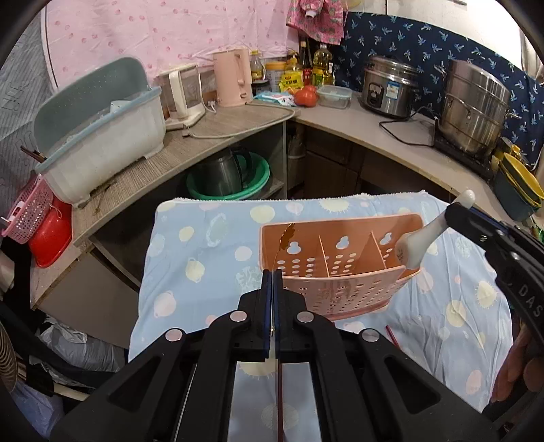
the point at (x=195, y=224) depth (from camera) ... 387 millimeters.
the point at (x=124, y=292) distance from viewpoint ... 561 millimeters.
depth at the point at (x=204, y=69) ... 673 millimeters.
